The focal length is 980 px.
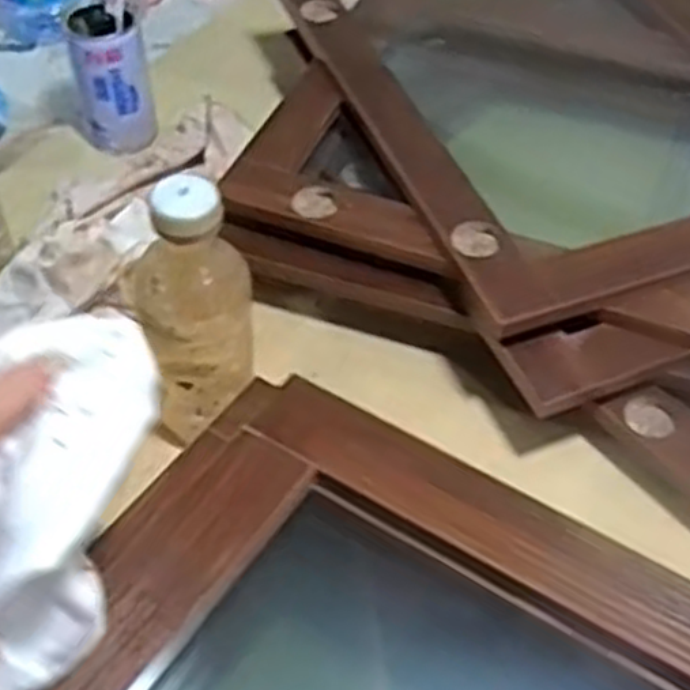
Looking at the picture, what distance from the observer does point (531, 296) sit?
653 mm

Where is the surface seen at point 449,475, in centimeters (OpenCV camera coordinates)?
(5.1, 6.4, 47.8)

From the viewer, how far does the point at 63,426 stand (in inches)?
14.66

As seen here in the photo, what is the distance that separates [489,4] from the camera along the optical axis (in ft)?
3.068

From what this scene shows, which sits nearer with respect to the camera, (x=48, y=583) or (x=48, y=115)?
(x=48, y=583)

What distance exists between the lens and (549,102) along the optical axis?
896 millimetres

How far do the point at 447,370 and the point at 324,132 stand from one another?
22.6cm

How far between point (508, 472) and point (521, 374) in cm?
7.7

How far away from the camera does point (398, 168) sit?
2.439 feet

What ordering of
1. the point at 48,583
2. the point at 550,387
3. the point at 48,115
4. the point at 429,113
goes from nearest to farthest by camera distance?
the point at 48,583 < the point at 550,387 < the point at 429,113 < the point at 48,115

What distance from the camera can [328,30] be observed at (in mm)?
883

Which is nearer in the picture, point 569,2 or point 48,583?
point 48,583

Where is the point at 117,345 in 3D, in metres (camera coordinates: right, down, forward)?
(-0.093, 0.000, 0.404)

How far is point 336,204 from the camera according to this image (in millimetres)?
744

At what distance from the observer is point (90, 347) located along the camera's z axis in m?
0.405

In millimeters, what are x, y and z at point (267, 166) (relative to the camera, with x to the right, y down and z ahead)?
(-60, -137, 769)

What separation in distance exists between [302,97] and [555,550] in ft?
1.600

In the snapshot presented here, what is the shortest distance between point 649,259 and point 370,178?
242 millimetres

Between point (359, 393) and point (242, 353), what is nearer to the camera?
point (242, 353)

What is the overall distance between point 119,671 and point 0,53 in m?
0.820

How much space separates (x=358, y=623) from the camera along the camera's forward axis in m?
0.580

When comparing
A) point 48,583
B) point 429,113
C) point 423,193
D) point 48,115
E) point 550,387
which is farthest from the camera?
point 48,115

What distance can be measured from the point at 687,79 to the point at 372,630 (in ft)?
1.924
